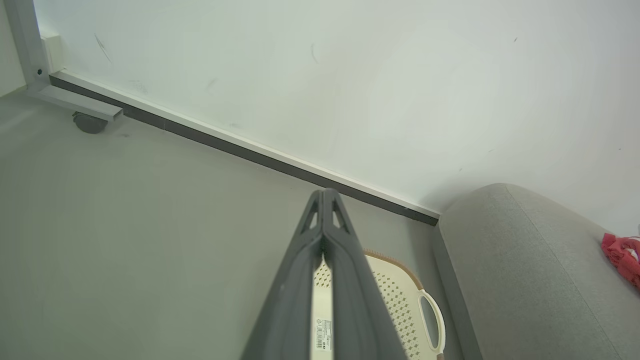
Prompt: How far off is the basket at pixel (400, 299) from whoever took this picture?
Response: Estimated at 50.0 centimetres.

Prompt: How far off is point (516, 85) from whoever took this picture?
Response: Estimated at 56.1 centimetres.

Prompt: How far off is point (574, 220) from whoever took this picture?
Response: Estimated at 54.3 centimetres.

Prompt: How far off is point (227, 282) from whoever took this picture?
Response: Estimated at 46.2 centimetres.

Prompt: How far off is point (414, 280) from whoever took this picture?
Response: Estimated at 48.3 centimetres.

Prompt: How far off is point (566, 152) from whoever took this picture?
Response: Estimated at 67.7 centimetres.

